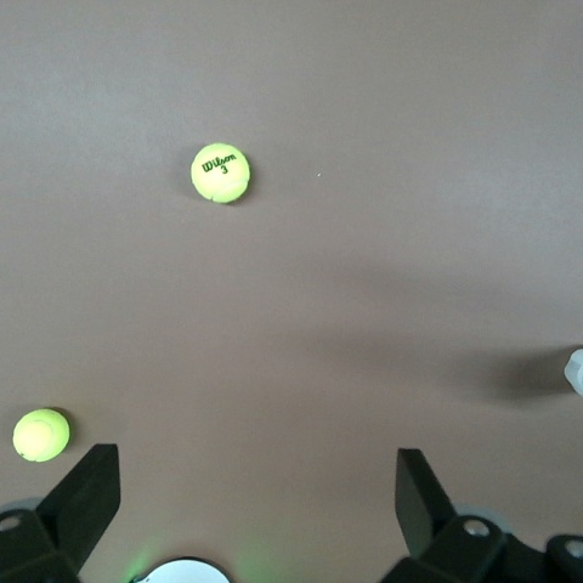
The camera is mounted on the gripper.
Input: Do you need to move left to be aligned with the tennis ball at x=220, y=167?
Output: Yes
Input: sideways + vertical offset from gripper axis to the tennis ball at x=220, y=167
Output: It's 0.067 metres to the left and 0.176 metres up in the gripper's frame.
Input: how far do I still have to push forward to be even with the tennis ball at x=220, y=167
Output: 0.387 metres or so.
